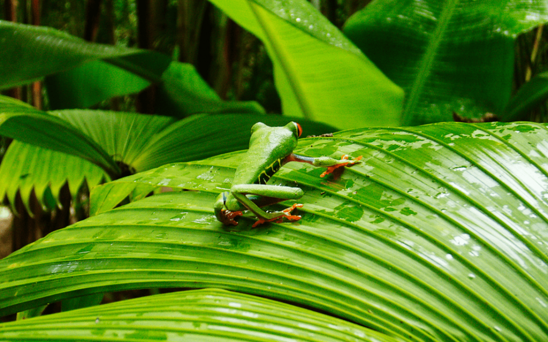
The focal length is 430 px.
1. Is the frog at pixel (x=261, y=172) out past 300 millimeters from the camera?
No
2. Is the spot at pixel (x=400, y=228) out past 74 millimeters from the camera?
Yes
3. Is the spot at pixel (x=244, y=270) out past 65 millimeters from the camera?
Yes
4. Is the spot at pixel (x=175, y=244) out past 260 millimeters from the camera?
No
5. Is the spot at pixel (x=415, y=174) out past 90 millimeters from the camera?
Yes
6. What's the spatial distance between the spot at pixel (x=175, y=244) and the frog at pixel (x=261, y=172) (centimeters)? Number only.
4.6
